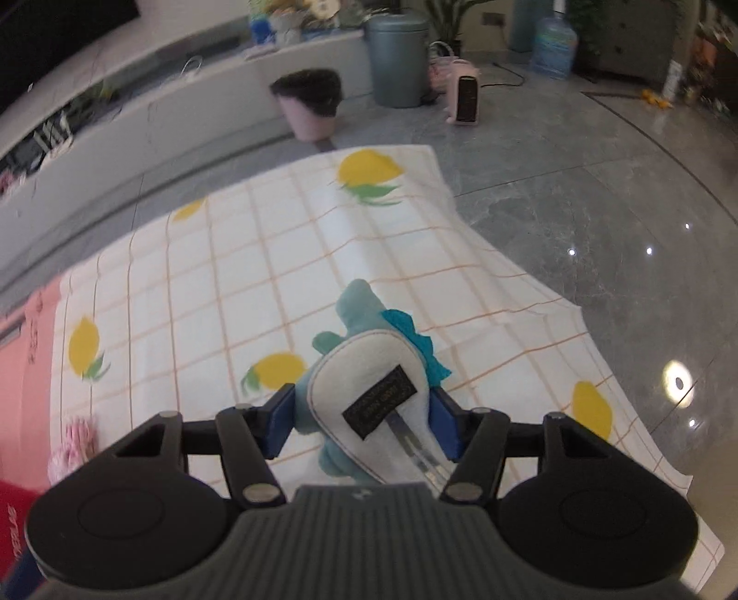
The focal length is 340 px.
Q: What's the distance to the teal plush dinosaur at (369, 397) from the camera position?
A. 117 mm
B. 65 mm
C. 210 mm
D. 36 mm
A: A
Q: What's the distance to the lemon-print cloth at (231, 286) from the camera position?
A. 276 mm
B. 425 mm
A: A
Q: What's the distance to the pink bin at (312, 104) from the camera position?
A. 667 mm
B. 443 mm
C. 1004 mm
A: C
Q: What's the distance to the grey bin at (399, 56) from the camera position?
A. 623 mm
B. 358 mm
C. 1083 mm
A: C
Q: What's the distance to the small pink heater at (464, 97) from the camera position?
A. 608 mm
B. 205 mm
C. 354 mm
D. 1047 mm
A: D
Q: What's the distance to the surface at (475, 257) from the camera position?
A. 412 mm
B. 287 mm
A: B
